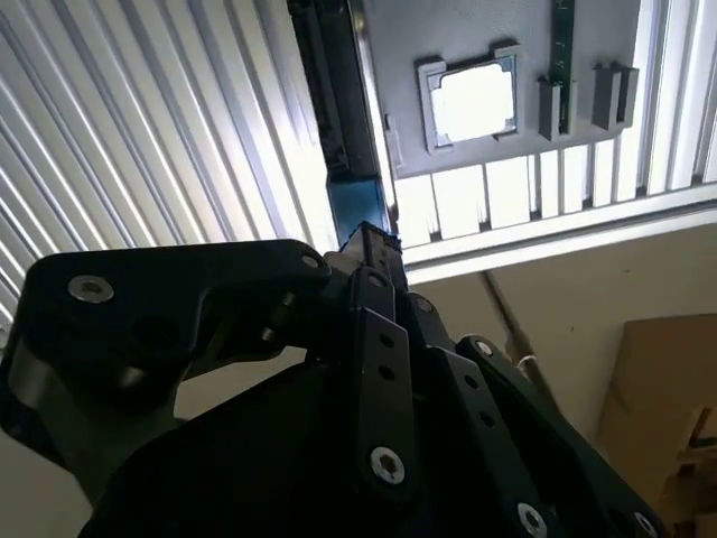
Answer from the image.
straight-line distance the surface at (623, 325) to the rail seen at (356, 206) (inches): 58.9
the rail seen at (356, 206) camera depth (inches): 6.6
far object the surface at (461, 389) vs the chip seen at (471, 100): chip seen at (471, 100)
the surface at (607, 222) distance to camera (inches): 13.9
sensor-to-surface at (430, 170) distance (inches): 12.5
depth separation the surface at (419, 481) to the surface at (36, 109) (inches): 9.3
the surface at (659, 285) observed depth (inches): 51.7
